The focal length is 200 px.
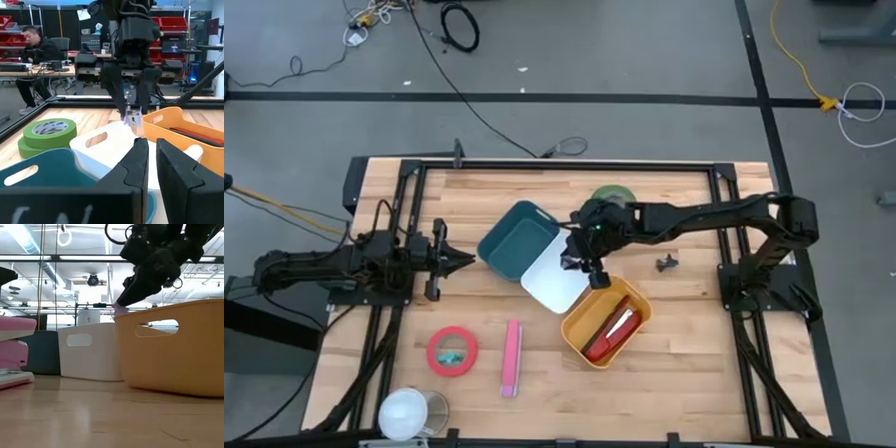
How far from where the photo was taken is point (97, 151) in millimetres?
404

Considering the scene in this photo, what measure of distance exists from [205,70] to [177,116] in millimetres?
3440

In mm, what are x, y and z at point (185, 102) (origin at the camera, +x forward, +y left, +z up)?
(731, -277, 36)

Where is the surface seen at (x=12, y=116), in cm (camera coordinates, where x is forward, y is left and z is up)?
(316.4, 146.2, -7.1)

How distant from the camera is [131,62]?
33.0cm

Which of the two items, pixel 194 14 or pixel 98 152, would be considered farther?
pixel 194 14

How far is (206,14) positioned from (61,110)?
4.175 meters

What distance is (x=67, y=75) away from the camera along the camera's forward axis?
6.709ft

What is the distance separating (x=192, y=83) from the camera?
12.279ft

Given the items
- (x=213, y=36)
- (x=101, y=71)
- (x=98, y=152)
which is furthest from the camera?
(x=213, y=36)

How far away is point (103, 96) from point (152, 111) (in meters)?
0.232

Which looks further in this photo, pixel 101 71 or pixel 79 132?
pixel 79 132

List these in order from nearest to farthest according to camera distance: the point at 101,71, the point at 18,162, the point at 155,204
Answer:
the point at 155,204
the point at 18,162
the point at 101,71

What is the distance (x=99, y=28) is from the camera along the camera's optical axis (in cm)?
465.1

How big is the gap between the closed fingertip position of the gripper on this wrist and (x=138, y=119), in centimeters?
21.3

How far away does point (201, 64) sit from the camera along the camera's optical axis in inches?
136.48

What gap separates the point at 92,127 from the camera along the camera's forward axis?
0.611 m

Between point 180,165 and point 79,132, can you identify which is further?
point 79,132

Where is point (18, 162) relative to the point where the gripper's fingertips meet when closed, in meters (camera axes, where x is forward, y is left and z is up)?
(0.190, 0.152, -0.051)

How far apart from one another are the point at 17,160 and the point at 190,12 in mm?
4314

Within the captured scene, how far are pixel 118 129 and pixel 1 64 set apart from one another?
2213mm

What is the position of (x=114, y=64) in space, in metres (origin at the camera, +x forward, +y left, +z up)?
(0.323, -0.005, 0.075)

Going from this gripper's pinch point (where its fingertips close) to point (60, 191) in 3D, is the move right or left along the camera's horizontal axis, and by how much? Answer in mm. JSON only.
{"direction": "left", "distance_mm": 32}

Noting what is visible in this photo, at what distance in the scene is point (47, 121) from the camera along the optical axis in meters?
0.527

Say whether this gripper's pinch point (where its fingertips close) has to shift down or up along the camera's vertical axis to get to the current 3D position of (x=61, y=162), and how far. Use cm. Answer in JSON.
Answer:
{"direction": "down", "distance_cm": 6.0}

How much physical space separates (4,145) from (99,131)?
0.280 meters

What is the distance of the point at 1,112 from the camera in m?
3.347
